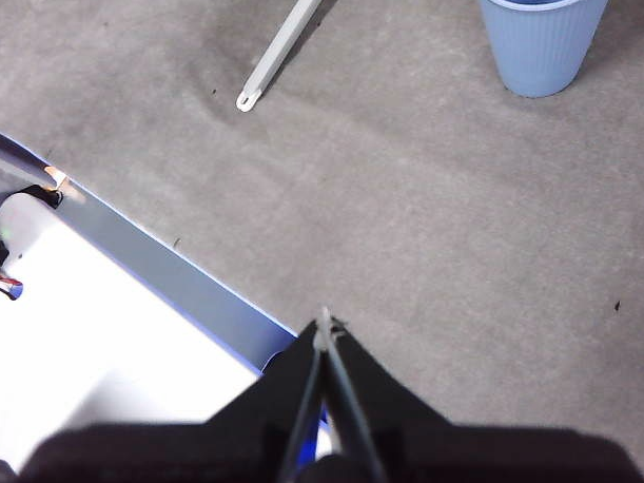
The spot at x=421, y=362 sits 33cm from the camera.
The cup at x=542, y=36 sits 28cm from the camera.
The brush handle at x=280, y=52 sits 45cm from the camera.
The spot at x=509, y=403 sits 30cm from the camera.
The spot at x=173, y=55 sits 51cm from the camera.
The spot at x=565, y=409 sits 29cm from the camera.
